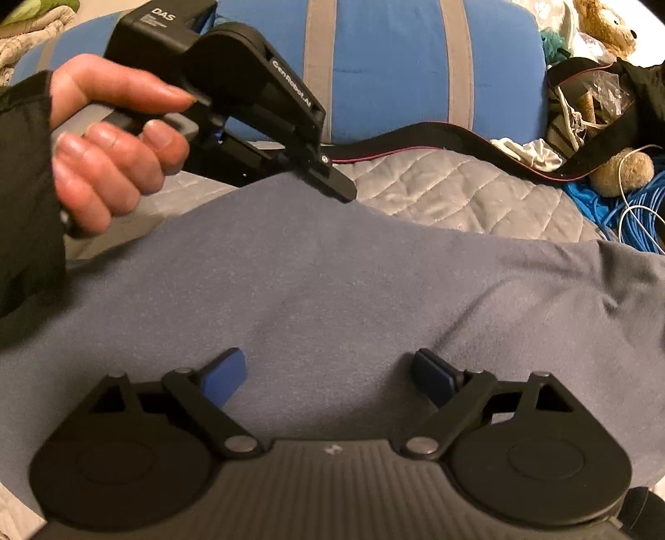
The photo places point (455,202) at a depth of 300mm.
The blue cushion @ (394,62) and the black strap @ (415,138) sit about 133mm from each other.
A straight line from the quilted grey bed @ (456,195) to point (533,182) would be 177mm long.
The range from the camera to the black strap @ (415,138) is 381mm.
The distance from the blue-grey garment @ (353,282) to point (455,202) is 206mm.
